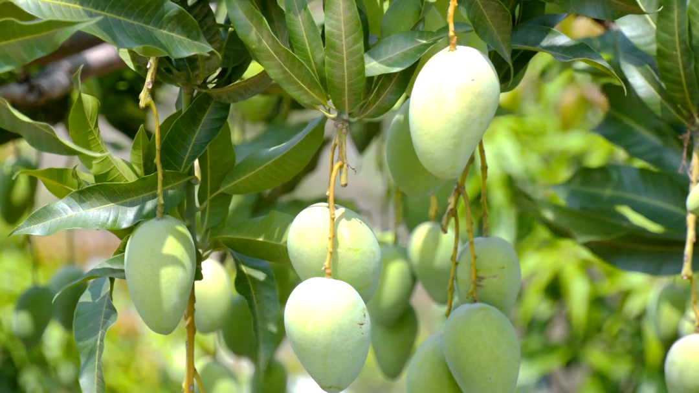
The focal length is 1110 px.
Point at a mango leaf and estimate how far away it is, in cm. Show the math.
Pixel: (107, 206)
Endpoints: (10, 234), (192, 178)
Size in pixels = sqrt((192 - 10)^2 + (234 - 178)^2) = 190 px
Physical size ≈ 16.8 cm
Depth = focal length * physical size / size in pixels = 1110 * 16.8 / 190 = 98.1 cm
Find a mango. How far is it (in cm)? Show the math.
Pixel: (452, 108)
Endpoints: (435, 175), (468, 46)
Size in pixels = sqrt((468 - 435)^2 + (175 - 46)^2) = 133 px
Physical size ≈ 10.6 cm
Depth = focal length * physical size / size in pixels = 1110 * 10.6 / 133 = 88.5 cm
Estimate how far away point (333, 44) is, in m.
0.932
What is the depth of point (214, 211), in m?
1.133
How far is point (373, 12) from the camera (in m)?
1.064
